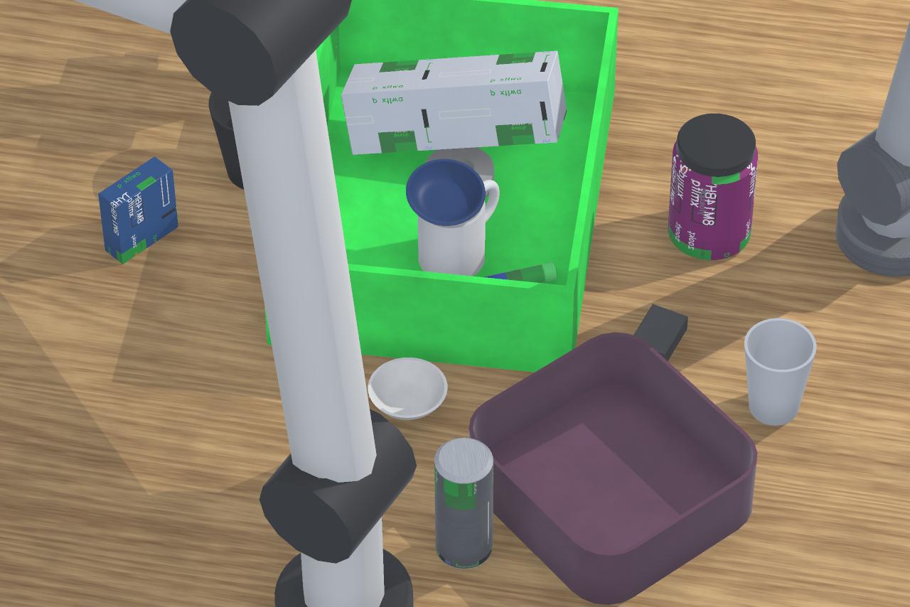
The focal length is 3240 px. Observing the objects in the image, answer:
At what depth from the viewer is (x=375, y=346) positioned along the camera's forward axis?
316.4 centimetres

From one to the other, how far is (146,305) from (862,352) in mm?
708

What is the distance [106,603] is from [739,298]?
71.0 cm

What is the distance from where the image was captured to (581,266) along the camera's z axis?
3.141m

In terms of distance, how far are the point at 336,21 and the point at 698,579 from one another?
77.4cm

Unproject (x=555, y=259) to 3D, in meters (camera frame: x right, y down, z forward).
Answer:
(0.101, -0.045, 3.256)

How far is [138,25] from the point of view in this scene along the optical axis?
3493 millimetres

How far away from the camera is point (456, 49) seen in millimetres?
3396

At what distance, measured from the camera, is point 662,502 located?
3.045 metres

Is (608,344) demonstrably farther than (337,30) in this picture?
No

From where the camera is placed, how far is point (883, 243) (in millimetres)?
3225

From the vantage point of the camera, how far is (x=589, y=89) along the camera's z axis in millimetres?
3412

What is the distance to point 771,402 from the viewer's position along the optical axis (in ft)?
10.111

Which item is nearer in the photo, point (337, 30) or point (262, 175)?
point (262, 175)

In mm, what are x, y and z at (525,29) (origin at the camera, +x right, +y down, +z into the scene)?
(73, -284, 3362)

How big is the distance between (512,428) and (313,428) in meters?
0.409
